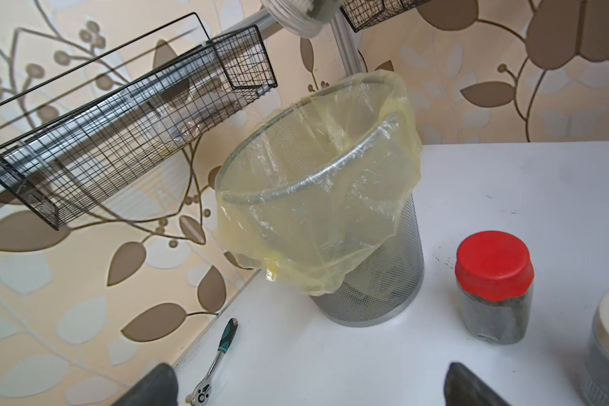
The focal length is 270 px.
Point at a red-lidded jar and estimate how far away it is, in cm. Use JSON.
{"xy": [493, 269], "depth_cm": 27.1}
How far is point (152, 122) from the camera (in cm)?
48.8
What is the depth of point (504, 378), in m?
0.311
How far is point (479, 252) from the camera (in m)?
0.289
